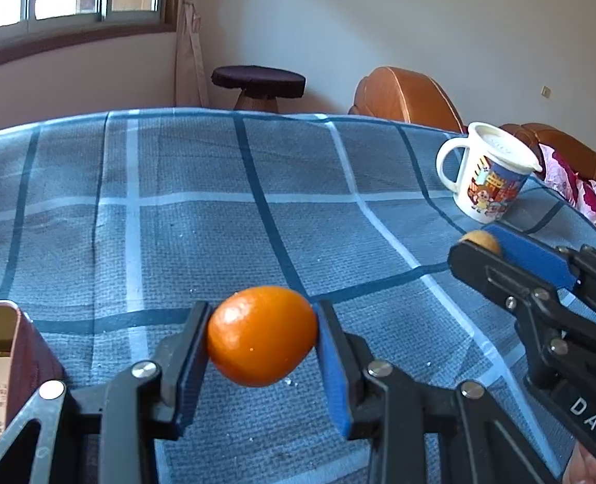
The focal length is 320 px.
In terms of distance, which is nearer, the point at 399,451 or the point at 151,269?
the point at 399,451

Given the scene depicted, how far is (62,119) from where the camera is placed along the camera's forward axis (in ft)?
0.749

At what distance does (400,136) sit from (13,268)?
0.417 metres

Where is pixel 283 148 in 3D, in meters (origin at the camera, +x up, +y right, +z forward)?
(0.091, -0.013, 0.300)

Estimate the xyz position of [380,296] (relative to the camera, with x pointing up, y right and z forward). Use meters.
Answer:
(-0.039, 0.059, 0.215)

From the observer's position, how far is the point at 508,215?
353mm

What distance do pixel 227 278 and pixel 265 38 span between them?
2.321 m

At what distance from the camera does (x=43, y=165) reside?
204 mm

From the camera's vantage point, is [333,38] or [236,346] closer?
[236,346]

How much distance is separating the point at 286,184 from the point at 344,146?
88 mm

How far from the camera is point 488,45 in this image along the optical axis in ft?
5.718

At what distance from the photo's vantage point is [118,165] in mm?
232

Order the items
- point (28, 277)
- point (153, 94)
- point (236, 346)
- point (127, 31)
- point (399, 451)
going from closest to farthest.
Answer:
point (399, 451), point (236, 346), point (28, 277), point (127, 31), point (153, 94)

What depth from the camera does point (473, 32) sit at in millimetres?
1713

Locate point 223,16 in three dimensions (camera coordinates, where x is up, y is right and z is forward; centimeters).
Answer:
(166.6, -50.6, 186.1)

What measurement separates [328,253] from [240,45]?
2330 millimetres

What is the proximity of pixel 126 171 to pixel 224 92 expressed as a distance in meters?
2.112

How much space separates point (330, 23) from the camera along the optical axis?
6.087 feet

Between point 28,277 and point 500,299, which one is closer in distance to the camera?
point 500,299

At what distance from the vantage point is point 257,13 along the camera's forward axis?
1.846m

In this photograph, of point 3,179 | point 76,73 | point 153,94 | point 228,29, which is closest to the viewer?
point 3,179

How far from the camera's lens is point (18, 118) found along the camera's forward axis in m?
0.770

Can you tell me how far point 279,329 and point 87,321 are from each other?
0.431 feet
